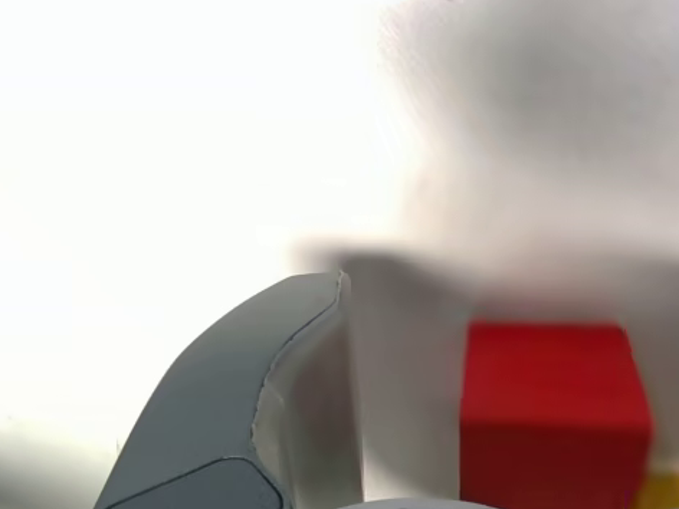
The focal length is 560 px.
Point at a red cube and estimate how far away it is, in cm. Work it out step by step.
Position in the image: (554, 407)
Edge pixels: (460, 420), (650, 424)
Apparent size = sqrt((650 - 460)^2 + (424 - 420)^2) = 190 px
Physical size: about 3.9 cm
Distance = focal length * physical size / apparent size = 560 * 3.9 / 190 = 11.5 cm
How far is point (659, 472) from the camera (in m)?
0.169
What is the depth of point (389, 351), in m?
0.169
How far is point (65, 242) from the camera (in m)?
0.174
